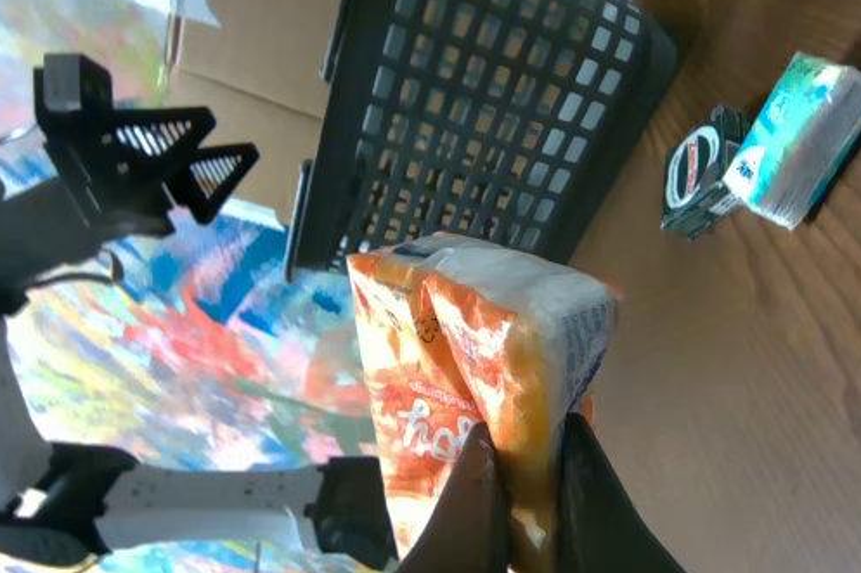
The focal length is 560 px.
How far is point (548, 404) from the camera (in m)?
0.082
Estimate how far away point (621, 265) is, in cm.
47.6
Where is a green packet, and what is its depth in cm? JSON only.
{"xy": [823, 101], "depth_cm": 24.6}
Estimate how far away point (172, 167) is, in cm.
37.9
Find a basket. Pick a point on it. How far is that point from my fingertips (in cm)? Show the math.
Where the fingertips would meet: at (515, 468), depth ≈ 9.5 cm
Basket: at (499, 71), depth ≈ 47.3 cm
Ahead = object depth − fingertip depth = 47.3 − 9.5 = 37.8 cm
Right of the fingertips ≈ -1.4 cm
Down from the fingertips ≈ -19.5 cm
Distance = √(ahead² + right² + down²) = √(37.8² + (-1.4)² + (-19.5)²) = 42.6 cm
